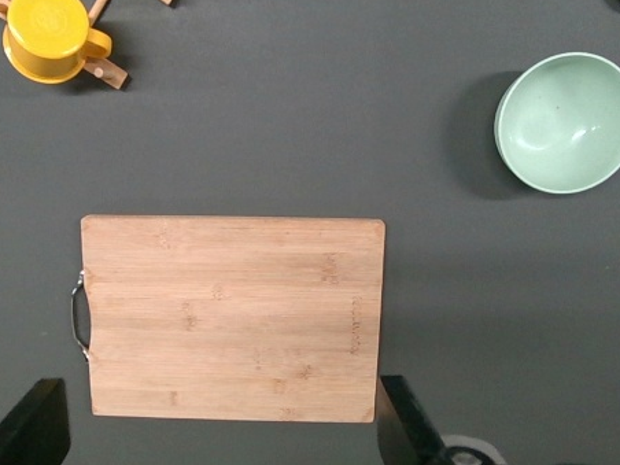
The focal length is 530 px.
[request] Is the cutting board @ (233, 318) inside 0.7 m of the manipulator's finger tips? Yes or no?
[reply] yes
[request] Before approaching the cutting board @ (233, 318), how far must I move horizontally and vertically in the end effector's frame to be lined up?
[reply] 0.017 m to the left / 0.097 m down
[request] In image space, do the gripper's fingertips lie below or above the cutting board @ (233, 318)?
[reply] below
